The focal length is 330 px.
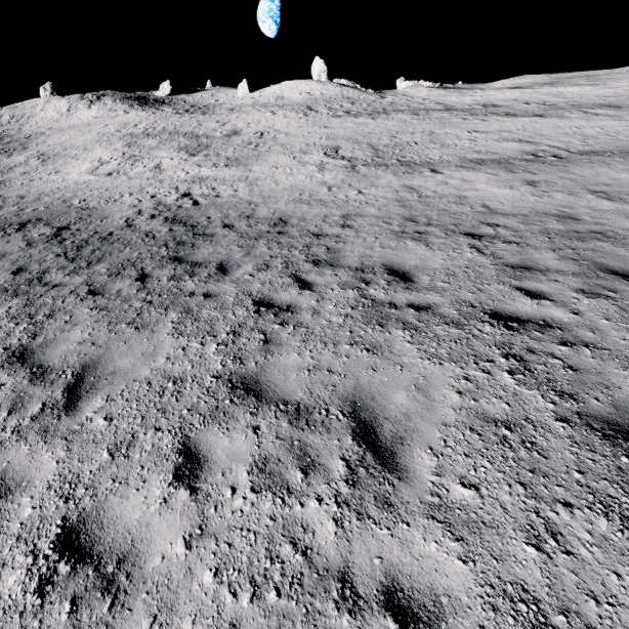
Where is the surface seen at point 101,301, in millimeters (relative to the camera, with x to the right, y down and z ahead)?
(-4459, -274, 6953)

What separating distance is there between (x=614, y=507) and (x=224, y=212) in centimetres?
1318

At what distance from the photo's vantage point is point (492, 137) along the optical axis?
767 inches

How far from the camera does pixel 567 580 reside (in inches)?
91.0

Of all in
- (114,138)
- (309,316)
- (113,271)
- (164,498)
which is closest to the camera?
(164,498)

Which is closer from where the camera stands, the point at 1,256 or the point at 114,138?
the point at 1,256

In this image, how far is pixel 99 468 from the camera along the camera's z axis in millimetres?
3537

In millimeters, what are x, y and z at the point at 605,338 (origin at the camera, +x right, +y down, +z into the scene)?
(3961, 325, 4394)

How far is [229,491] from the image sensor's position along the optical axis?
318cm

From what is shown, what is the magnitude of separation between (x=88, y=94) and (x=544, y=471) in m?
75.8

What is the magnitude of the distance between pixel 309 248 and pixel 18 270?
314 inches

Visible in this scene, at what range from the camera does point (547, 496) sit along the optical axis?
2786 mm

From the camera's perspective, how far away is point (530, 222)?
345 inches

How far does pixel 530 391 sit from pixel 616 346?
1611 mm

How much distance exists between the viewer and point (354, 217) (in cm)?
1077

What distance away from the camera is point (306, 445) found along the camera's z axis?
138 inches

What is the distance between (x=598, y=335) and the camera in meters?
4.46

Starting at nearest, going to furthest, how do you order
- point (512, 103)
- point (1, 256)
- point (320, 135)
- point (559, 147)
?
point (1, 256), point (559, 147), point (320, 135), point (512, 103)

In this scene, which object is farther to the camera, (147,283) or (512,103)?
(512,103)

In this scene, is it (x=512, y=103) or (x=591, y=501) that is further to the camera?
(x=512, y=103)

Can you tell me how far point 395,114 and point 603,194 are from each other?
2453 centimetres

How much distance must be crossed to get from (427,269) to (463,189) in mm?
7593

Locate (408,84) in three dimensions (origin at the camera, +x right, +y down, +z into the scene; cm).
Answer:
(1507, -3695, 5191)
